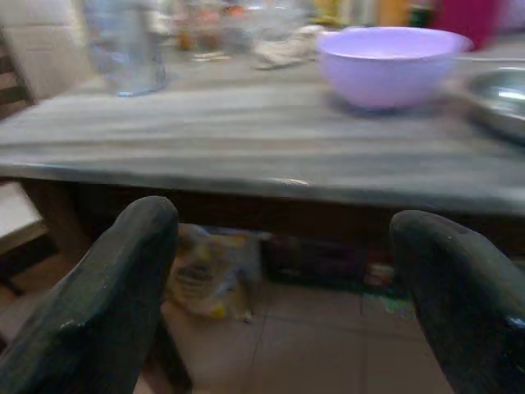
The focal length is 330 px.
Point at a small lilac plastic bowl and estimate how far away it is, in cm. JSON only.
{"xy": [408, 78], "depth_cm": 27.8}
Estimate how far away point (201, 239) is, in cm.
82.3
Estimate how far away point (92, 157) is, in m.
0.314
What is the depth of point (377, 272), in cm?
94.5
